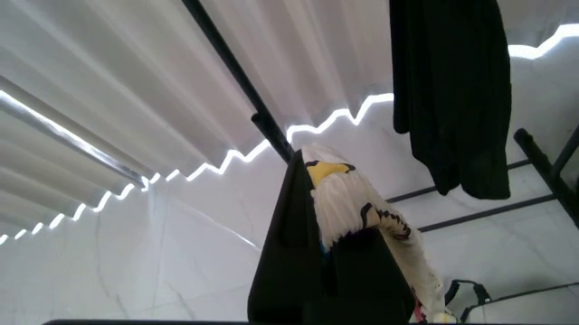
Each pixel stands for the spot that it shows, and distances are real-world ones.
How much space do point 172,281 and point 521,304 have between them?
1.29m

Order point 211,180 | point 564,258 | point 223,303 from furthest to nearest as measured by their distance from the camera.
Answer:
point 211,180, point 223,303, point 564,258

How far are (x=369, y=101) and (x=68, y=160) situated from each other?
1.67 m

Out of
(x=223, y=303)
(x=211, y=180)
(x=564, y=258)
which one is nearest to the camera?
(x=564, y=258)

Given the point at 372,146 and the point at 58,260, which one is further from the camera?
the point at 58,260

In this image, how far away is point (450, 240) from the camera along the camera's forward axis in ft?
3.32

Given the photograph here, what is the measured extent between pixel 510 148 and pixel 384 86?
56.9cm

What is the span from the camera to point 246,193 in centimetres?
146.6

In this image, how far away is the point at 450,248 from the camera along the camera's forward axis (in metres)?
1.00

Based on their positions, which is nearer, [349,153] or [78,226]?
[349,153]

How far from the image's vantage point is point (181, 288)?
52.23 inches

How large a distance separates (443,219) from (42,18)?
1.59 m

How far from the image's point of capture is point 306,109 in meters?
1.50

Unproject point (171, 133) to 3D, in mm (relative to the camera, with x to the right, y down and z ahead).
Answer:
(-615, -163, 1588)

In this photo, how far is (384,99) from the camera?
1426 millimetres

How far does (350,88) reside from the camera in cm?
135.2

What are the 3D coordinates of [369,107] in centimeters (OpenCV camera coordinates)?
(40.8, -27.2, 144.1)

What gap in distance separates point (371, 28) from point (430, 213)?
740mm

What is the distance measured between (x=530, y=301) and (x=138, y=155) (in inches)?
69.68

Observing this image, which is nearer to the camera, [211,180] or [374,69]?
[374,69]

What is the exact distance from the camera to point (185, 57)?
1258mm

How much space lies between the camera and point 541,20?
115.2cm

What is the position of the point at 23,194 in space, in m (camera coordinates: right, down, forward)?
(-1.619, 0.193, 1.807)
